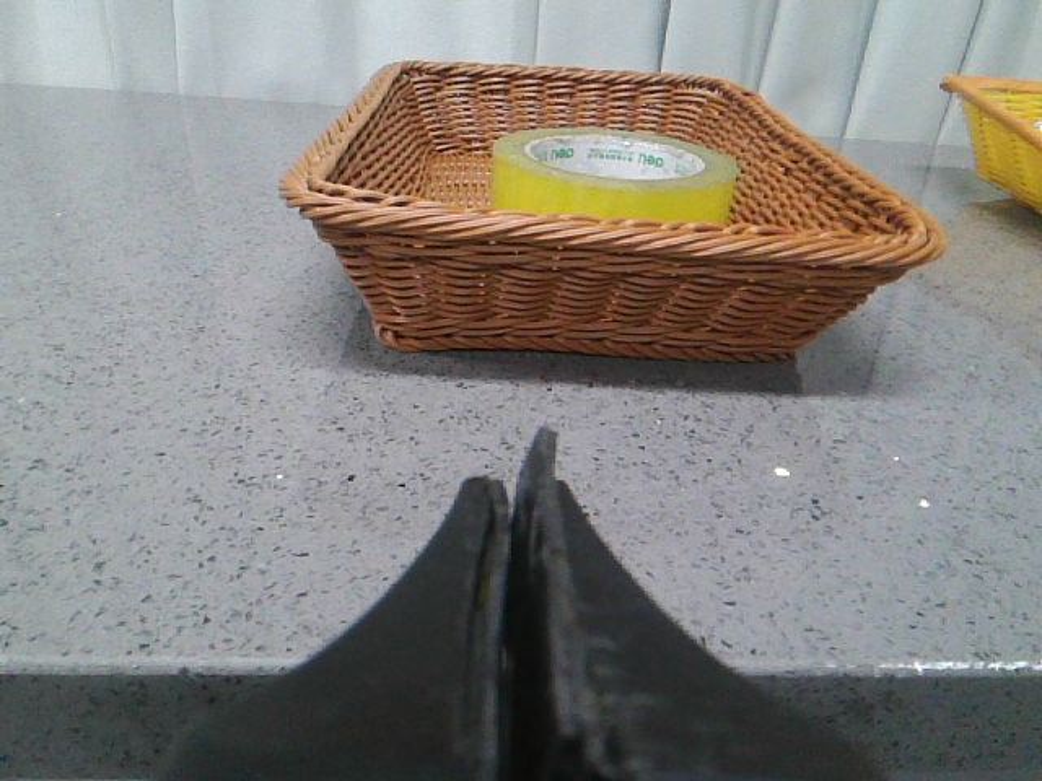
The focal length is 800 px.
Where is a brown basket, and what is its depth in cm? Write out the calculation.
Position in the image: (603, 279)
Edges: (286, 201), (934, 222)
Size in the image = √((934 − 286)² + (222 − 201)²) = 648 px
True size ≈ 22.9 cm
Distance = focal length × true size ÷ size in the image = 800 × 22.9 ÷ 648 = 28.3 cm
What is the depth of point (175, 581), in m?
0.200
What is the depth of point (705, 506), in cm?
23.9
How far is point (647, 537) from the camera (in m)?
0.225
